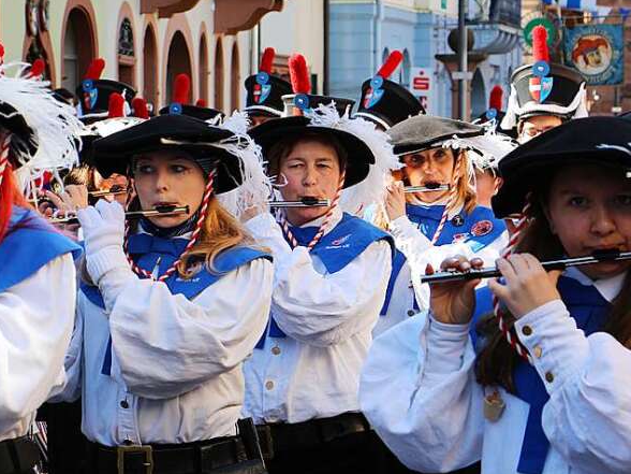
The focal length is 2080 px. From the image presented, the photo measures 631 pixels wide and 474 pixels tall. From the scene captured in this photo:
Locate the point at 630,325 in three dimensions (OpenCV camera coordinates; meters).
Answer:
(0.73, 0.21, 4.85)

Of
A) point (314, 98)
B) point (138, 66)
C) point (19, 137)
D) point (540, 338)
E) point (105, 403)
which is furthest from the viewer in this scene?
point (138, 66)

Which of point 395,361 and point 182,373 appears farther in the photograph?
point 182,373

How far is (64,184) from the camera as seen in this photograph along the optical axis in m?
8.48

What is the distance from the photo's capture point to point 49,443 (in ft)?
23.9

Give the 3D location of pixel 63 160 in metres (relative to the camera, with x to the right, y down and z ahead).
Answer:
(-0.72, -0.22, 5.90)

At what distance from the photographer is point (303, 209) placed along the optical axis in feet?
27.0

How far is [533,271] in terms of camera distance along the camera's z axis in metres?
4.75

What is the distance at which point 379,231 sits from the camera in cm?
813

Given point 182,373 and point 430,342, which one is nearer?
point 430,342

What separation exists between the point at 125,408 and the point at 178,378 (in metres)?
0.26

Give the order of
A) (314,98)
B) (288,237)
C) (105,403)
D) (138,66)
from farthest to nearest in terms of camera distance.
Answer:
(138,66) → (314,98) → (288,237) → (105,403)

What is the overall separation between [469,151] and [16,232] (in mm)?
4693

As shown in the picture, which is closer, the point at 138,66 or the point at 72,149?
the point at 72,149

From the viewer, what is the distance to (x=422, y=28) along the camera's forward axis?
48.8m

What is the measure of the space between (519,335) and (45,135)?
155 cm

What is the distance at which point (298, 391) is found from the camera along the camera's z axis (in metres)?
7.72

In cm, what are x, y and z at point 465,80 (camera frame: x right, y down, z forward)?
(175, -183, 2420)

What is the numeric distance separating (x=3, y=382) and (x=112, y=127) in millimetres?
5558

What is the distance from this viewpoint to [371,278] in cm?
796

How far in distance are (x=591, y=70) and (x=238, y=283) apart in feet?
130

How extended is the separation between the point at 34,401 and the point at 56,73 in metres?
16.4

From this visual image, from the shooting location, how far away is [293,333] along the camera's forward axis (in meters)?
7.65
